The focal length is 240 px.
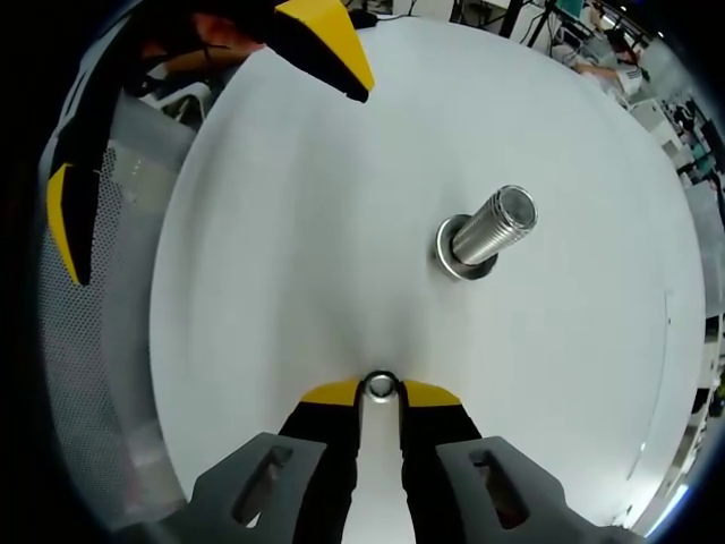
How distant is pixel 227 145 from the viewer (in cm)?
15.4

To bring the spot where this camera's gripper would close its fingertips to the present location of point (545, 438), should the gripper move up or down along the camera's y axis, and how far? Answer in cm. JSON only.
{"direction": "down", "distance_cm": 5.6}

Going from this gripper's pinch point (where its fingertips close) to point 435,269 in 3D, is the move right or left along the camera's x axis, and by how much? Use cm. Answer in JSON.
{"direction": "right", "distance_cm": 3.3}

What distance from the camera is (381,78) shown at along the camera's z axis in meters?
0.164

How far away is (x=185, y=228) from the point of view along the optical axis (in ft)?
0.465

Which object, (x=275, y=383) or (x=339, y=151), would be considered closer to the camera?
(x=275, y=383)

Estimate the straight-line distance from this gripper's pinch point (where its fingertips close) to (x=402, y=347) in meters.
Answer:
0.027

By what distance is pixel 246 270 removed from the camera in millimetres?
135

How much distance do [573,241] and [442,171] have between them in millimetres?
118

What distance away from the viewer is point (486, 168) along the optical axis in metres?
0.145

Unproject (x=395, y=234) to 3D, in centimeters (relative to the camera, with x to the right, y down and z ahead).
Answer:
(1.5, -2.5, 13.7)

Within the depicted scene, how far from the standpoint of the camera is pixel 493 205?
0.074 meters

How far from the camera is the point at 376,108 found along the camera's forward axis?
0.512 ft

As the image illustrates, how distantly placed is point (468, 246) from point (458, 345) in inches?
2.25

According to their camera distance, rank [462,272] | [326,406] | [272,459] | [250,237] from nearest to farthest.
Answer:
[272,459], [326,406], [462,272], [250,237]

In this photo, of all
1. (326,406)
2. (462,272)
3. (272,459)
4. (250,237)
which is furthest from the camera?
(250,237)

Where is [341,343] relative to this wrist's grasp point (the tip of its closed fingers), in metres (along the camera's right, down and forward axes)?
(-0.020, -0.026, 0.001)

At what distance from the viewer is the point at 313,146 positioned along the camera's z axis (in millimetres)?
150

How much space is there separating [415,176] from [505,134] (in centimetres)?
10.1

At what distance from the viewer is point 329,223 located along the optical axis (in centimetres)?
13.9

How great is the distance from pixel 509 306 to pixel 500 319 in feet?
0.033

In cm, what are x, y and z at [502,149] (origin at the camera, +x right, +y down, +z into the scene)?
(10.3, -10.1, 14.9)

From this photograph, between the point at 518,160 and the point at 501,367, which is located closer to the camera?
the point at 501,367

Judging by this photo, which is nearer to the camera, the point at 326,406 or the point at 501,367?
the point at 326,406

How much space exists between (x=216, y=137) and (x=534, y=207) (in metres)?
0.239

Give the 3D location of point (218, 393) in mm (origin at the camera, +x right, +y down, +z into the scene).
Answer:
(-100, 76, 121)

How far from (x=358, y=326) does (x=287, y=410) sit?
0.067m
